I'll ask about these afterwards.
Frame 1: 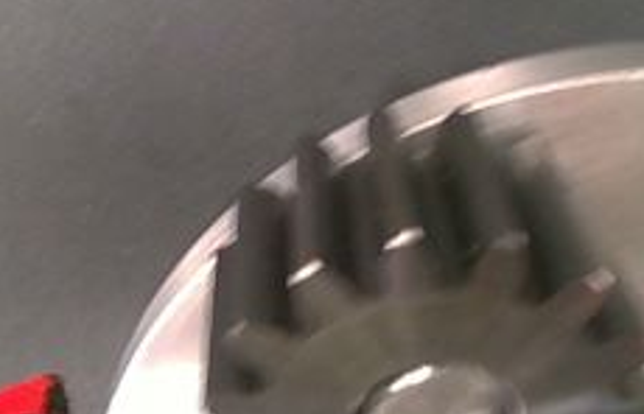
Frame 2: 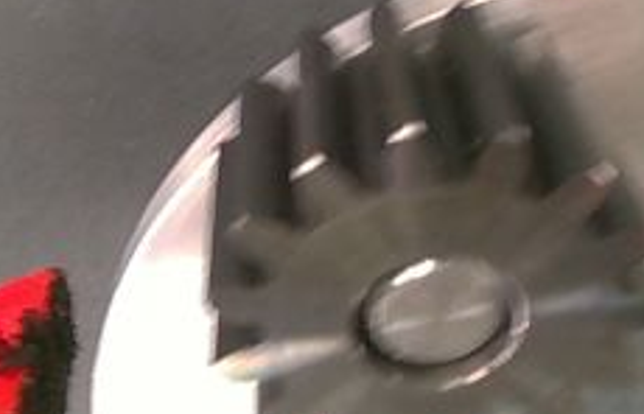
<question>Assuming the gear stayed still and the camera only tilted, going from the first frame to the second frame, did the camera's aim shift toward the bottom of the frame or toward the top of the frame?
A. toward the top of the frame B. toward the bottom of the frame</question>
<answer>B</answer>
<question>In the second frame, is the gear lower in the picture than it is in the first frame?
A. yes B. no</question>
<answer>B</answer>
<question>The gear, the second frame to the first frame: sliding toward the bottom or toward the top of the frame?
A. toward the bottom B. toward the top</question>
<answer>A</answer>
